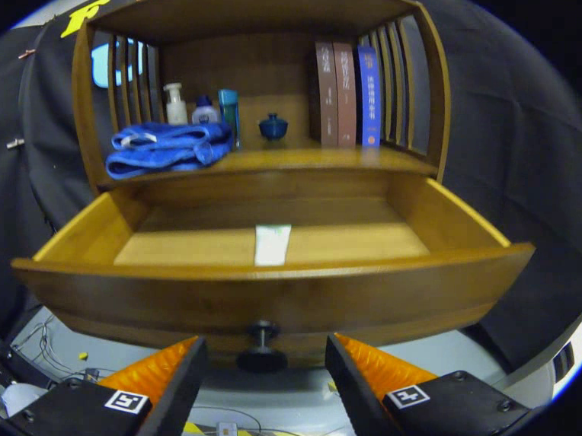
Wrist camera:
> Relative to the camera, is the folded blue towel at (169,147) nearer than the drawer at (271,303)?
No.
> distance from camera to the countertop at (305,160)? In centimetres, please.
Around 35.0cm.
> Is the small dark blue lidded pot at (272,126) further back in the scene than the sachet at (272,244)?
Yes.
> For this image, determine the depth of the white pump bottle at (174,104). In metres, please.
Around 0.446m.
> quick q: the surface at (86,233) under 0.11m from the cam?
No.
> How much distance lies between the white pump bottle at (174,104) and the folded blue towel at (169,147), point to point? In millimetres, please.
Around 228mm.
